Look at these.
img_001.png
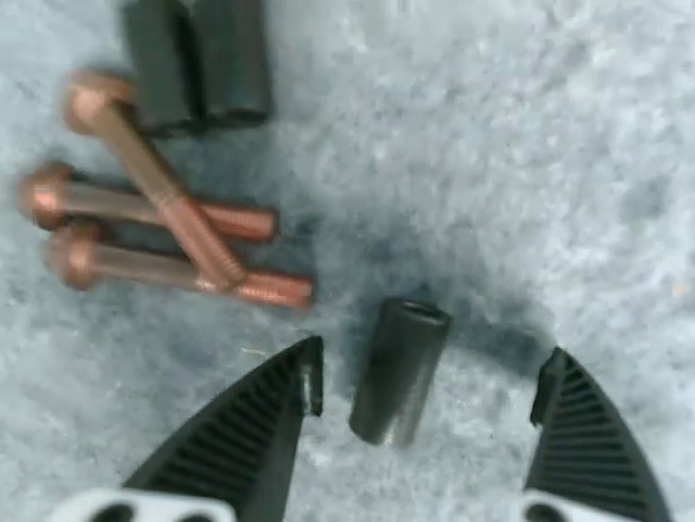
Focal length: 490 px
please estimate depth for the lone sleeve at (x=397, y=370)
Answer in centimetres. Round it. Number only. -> 12
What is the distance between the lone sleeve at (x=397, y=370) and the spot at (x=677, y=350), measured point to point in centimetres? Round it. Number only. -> 7
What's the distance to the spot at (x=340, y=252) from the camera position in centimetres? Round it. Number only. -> 13
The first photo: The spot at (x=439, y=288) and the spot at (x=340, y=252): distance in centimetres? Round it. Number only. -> 3
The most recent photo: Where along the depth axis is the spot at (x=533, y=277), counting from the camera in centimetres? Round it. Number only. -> 12
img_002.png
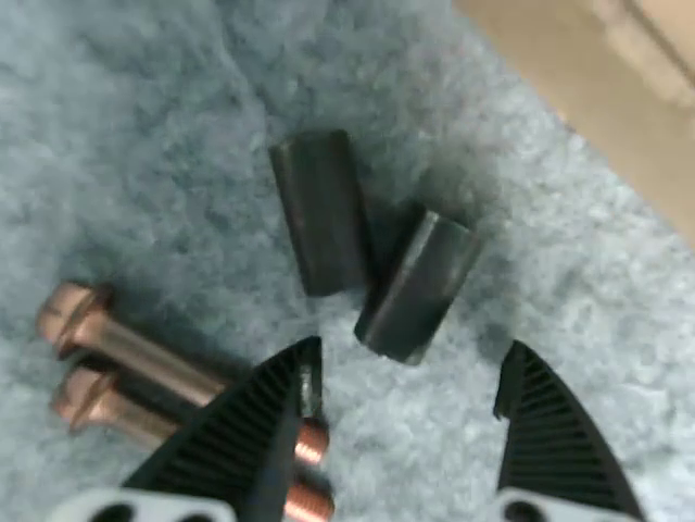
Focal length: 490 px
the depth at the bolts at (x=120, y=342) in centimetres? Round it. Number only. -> 11
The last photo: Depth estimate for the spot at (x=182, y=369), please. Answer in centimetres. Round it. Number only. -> 12
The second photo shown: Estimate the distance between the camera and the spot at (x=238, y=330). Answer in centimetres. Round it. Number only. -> 12
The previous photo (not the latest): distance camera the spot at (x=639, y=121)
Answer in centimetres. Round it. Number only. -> 11
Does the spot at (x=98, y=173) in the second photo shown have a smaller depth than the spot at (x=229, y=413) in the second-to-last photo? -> no
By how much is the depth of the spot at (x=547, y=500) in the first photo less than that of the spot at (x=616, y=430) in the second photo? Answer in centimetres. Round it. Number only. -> 5
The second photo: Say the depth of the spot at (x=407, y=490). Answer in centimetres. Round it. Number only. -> 13
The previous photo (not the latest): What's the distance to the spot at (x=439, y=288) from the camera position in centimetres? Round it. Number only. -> 13
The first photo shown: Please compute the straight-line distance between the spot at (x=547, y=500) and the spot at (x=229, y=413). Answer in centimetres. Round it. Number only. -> 6
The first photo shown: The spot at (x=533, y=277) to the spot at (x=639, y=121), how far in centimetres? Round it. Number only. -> 4
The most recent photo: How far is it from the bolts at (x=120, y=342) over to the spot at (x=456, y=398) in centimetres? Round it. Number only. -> 8
